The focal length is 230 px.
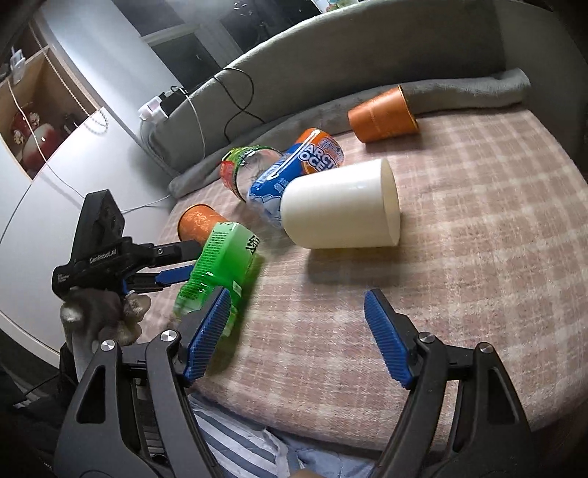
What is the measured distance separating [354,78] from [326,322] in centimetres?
36.0

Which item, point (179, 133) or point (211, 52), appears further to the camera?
point (211, 52)

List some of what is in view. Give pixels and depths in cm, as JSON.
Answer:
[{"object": "grey blanket roll", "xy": [459, 92], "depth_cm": 21.1}, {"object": "white cup", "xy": [340, 206], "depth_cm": 16.7}, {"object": "padded headboard", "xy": [330, 47], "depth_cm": 26.7}, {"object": "smaller orange cup", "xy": [382, 114], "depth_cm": 24.2}]

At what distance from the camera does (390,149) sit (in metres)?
0.270

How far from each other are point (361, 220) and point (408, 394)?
0.436 feet

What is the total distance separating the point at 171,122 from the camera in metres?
0.448

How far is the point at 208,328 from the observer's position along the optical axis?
0.085 metres

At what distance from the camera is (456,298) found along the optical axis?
0.133m

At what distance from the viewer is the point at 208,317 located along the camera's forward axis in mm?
90

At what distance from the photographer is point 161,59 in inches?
21.57

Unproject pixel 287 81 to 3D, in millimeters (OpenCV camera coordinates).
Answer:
(-14, -265, 333)

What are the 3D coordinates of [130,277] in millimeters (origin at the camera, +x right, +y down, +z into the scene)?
(-193, 52, 210)

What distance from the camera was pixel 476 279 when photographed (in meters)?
0.130

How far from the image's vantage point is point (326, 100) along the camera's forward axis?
1.150 ft

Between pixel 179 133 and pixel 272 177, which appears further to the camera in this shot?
pixel 179 133

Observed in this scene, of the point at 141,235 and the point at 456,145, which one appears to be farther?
the point at 141,235

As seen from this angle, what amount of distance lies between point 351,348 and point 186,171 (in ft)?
1.863

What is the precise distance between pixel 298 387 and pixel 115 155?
686mm
